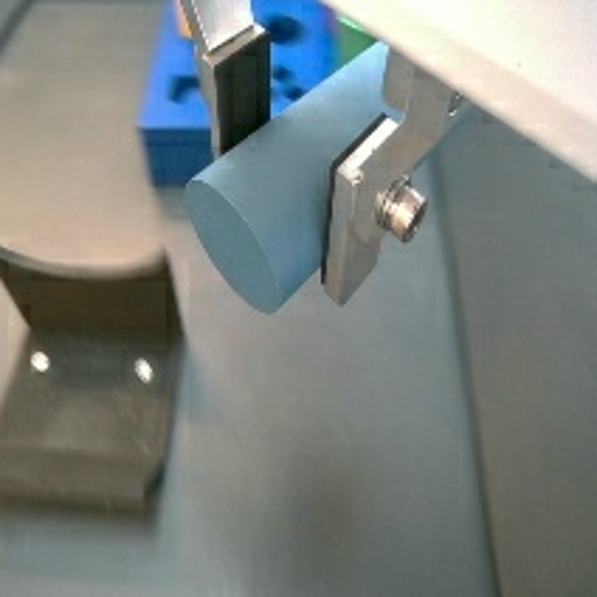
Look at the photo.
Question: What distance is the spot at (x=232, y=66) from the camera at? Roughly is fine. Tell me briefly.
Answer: The camera is separated from the spot at (x=232, y=66) by 5 inches.

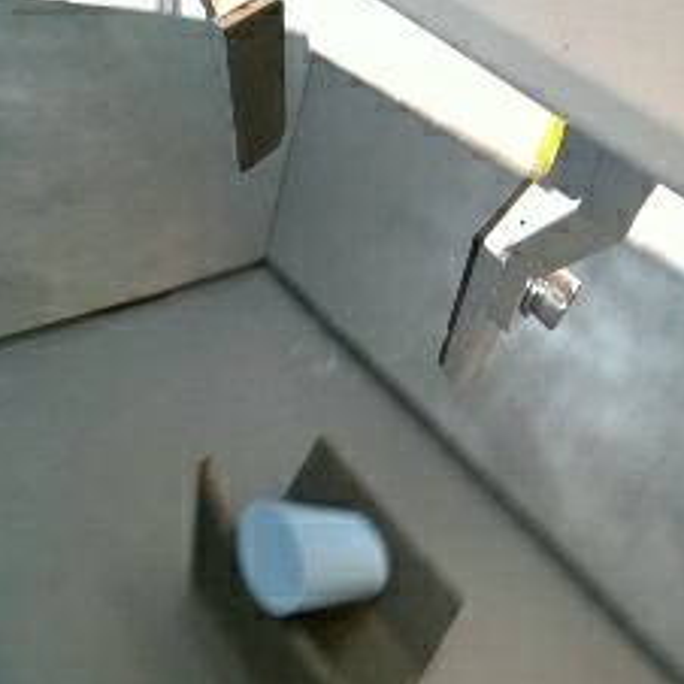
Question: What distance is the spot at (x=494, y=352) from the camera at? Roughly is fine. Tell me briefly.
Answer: The camera is separated from the spot at (x=494, y=352) by 16 inches.

